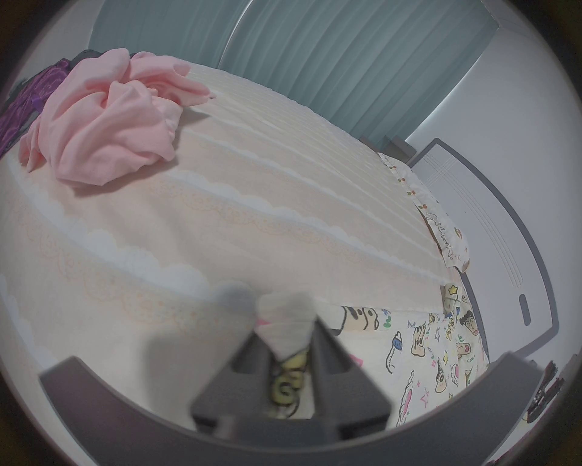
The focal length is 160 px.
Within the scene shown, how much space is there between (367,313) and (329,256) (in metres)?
0.057

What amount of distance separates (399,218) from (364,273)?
0.892 ft

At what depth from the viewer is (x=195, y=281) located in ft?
0.237

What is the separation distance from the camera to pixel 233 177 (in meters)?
0.133

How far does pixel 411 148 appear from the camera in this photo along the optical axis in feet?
3.335

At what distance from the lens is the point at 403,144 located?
1075 mm

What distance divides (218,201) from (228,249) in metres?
0.042

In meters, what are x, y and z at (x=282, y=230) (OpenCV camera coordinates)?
(-0.006, -0.002, 0.124)

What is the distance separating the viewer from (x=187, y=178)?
0.108 metres

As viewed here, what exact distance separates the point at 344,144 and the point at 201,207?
586 millimetres

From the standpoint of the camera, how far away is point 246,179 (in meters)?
0.140

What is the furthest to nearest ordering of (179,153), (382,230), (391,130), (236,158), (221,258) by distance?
1. (391,130)
2. (382,230)
3. (236,158)
4. (179,153)
5. (221,258)

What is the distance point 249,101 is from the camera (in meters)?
0.326

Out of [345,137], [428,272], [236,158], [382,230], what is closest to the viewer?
[236,158]

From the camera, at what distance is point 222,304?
0.233 feet

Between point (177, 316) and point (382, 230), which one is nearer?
point (177, 316)

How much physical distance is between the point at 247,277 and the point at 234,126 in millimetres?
221

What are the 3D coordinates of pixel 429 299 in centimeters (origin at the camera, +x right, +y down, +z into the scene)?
(22.8, 10.8, 19.2)

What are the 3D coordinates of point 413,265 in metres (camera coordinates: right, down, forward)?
(0.213, 0.056, 0.225)

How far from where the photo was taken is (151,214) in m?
0.079

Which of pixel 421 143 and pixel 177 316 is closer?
pixel 177 316

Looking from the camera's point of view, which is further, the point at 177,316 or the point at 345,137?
the point at 345,137

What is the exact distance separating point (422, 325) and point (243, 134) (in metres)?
0.342
